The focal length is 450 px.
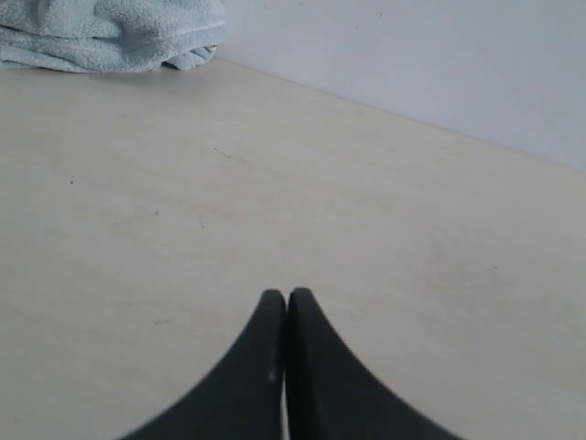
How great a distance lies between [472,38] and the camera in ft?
1.889

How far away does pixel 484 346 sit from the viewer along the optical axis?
1.157 feet

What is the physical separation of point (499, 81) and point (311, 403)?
63.1cm

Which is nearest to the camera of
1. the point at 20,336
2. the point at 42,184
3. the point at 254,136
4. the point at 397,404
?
the point at 397,404

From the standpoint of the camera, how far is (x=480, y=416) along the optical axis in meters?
0.301

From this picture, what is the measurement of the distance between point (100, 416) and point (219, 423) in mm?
223

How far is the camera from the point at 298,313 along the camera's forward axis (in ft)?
0.328

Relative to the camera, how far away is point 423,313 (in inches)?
14.37

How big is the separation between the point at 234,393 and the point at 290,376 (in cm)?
3.2

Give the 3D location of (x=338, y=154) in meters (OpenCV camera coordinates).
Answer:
(0.055, -0.056, 0.536)

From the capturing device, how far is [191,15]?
55.4 centimetres

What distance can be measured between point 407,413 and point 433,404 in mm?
267

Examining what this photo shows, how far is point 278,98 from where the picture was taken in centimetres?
61.6

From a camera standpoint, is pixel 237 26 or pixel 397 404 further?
pixel 237 26

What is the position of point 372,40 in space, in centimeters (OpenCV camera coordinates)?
(10.6, -21.3, 60.0)

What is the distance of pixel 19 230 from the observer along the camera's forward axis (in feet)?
1.092

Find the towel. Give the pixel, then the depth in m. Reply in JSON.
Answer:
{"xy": [111, 33], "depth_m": 0.514}

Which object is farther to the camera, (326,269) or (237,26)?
(237,26)
